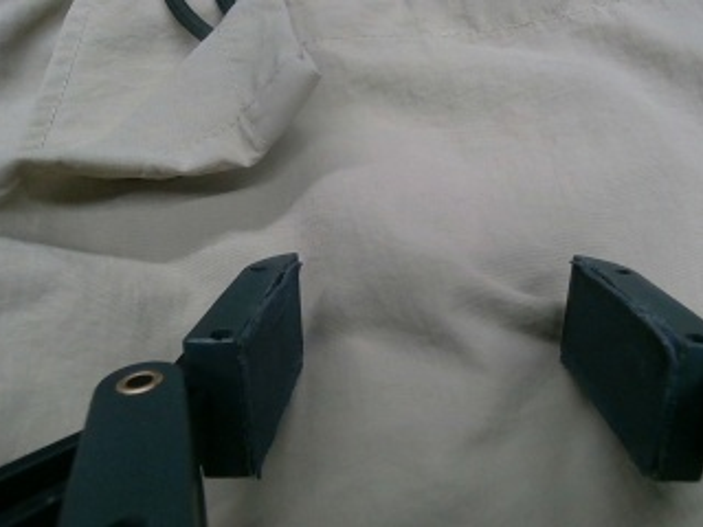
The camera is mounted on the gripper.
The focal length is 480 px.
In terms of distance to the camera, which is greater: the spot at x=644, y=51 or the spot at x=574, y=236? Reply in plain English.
The spot at x=644, y=51 is the farther one.
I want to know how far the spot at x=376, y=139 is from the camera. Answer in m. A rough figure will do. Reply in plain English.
It's 0.16 metres away.
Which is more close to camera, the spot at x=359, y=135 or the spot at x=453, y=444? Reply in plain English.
Looks like the spot at x=453, y=444.
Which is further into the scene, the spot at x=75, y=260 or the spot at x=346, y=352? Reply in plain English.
It would be the spot at x=75, y=260.
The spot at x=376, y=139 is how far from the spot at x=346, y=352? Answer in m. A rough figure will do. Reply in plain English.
~0.08 metres
